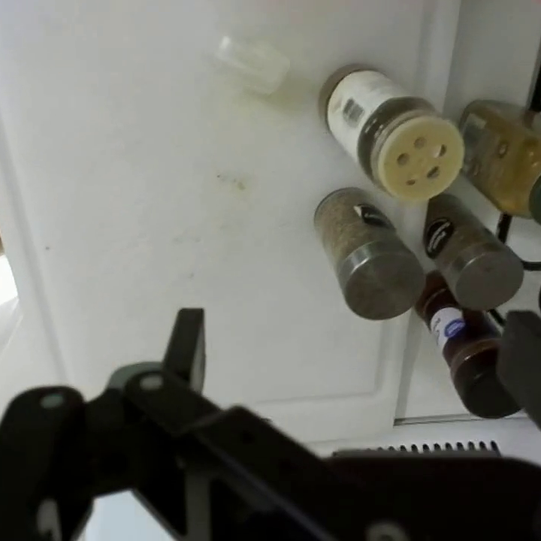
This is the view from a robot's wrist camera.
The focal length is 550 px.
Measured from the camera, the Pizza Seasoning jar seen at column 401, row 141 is 0.24 m away.
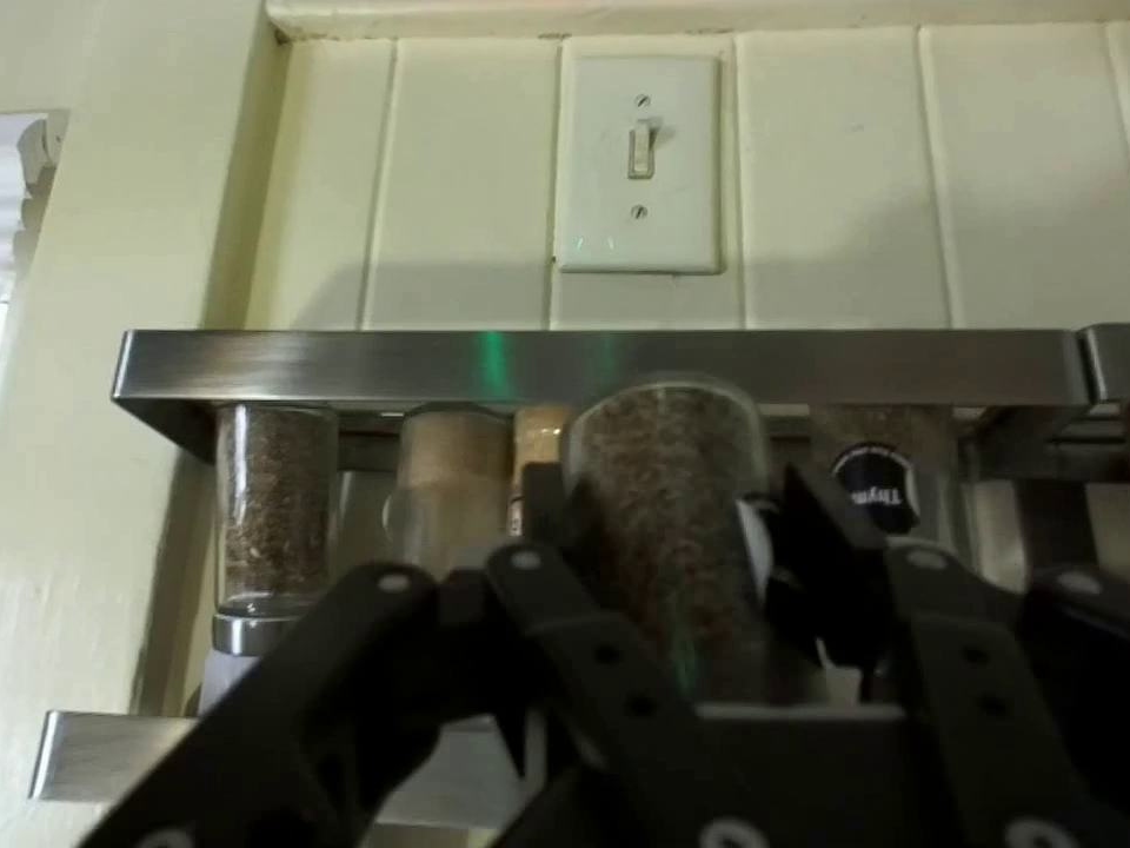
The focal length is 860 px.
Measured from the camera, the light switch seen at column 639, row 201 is 0.39 m away.
